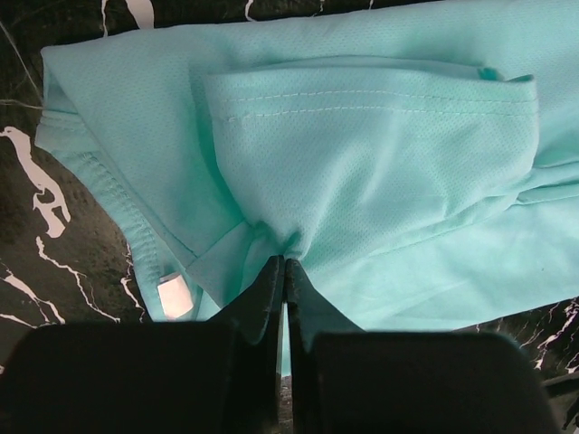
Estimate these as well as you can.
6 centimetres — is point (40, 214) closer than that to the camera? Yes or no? No
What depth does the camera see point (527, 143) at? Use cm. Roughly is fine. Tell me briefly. From the lens, point (527, 143) is about 16 centimetres away.
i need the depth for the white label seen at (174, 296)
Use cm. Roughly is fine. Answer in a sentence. Relative to the camera, the white label seen at (174, 296) sits at a depth of 19 centimetres.
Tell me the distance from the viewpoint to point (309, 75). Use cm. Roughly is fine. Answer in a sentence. Seen from the camera, point (309, 75) lies at a depth of 13 centimetres.
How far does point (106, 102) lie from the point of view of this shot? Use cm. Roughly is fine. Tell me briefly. The camera depth at point (106, 102) is 13 centimetres.
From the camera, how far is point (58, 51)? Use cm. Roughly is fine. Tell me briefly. The camera is separated from point (58, 51) by 12 centimetres.
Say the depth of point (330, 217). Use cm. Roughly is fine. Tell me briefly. The z-distance from the camera to point (330, 217) is 15 centimetres.
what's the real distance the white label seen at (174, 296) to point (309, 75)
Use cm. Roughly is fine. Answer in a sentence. A straight line from the white label seen at (174, 296) to point (309, 75) would be 13 centimetres long.
